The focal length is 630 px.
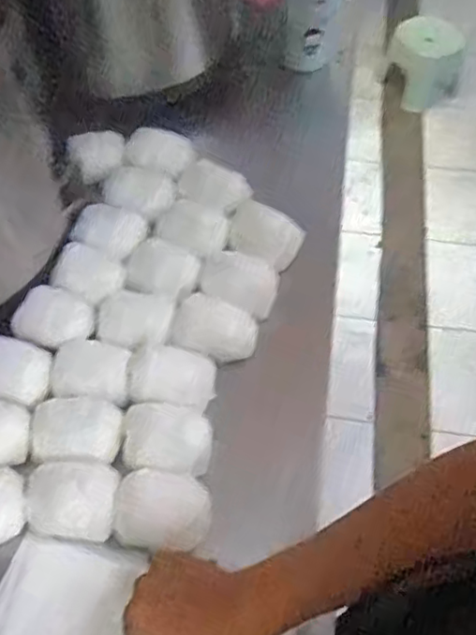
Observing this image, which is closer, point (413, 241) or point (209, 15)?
point (209, 15)

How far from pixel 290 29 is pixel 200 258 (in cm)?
38.8

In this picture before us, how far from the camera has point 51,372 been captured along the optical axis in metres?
0.662

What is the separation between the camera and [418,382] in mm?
1563

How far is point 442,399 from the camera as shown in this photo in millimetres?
1559

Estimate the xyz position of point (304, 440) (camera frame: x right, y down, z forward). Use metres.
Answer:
(0.070, 0.131, 0.666)

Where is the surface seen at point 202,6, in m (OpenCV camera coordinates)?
(-0.052, -0.458, 0.930)

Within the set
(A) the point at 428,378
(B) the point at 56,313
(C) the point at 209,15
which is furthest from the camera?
(A) the point at 428,378

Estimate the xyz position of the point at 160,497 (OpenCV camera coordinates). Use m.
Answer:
(-0.071, 0.166, 0.570)

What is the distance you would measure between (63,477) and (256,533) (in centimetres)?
19.2

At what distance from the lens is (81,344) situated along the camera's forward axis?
681 millimetres

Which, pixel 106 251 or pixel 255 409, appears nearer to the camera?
pixel 255 409

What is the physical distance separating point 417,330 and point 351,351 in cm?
19.4

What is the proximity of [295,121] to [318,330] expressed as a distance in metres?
0.486

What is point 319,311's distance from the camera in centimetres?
73.8

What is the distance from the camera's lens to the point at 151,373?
2.164 ft

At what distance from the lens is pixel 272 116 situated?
1078 millimetres

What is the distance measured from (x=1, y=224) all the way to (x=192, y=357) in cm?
26.3

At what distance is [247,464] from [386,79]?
1721 mm

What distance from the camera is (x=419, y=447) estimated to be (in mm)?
1482

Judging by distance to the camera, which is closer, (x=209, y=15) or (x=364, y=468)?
(x=209, y=15)

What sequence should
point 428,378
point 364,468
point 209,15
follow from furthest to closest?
point 428,378
point 364,468
point 209,15

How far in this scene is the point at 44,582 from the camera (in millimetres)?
566
